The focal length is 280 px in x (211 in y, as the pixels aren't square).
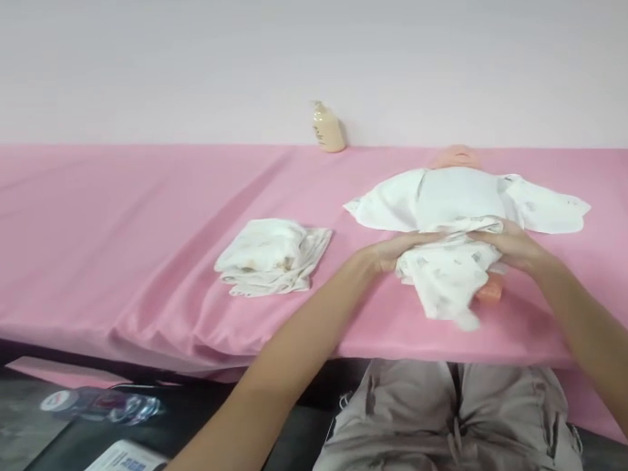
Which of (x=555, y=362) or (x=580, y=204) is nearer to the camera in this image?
(x=555, y=362)

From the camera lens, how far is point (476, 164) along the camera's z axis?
1.701ft

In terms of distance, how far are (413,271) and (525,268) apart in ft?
0.47

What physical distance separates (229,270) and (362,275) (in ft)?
0.68

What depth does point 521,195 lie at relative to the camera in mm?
426

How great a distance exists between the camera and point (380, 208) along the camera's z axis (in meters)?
0.55

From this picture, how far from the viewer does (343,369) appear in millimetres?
927

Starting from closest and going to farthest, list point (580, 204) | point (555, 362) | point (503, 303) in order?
1. point (555, 362)
2. point (503, 303)
3. point (580, 204)

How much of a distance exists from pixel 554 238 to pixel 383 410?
18.17 inches

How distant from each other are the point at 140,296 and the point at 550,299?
0.56 metres

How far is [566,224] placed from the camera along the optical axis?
384 mm

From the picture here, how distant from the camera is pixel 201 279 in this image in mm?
529

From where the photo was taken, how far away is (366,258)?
373 mm

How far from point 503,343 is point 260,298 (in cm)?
33.6

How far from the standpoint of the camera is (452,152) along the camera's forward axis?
1.782ft

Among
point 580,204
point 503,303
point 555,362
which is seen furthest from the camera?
point 580,204

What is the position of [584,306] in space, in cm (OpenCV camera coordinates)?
(28.0, 10.4, 22.4)

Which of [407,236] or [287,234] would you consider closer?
[407,236]

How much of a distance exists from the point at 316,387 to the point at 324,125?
1.07 m

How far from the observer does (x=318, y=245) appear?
1.682ft

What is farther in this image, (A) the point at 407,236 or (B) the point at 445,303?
(A) the point at 407,236

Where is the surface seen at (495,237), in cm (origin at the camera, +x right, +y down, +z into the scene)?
(22.8, 0.2, 31.9)

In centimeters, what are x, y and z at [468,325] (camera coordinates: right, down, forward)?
(15.9, 13.0, 26.9)
